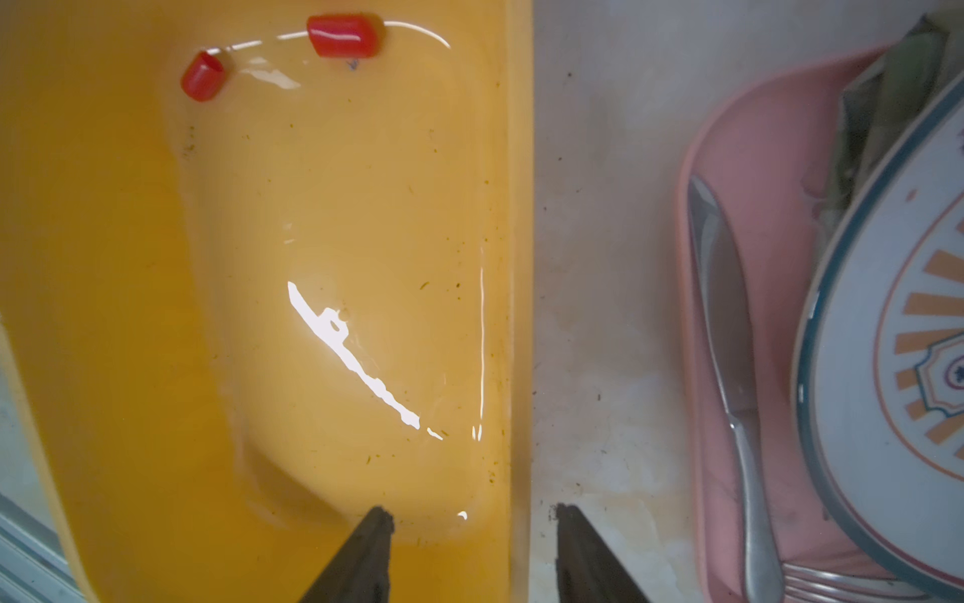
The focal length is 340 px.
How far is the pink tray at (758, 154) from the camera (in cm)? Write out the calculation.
Real size ≈ 18.9 cm
Edges: (778, 76), (783, 559)
Size in the image = √((783 - 778)² + (559 - 76)²) = 483 px
Distance from the camera = focal length · real size / size in the image = 340 · 18.9 / 483 = 13.3 cm
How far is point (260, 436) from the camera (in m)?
0.172
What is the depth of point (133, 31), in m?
0.123
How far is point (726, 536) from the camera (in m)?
0.157
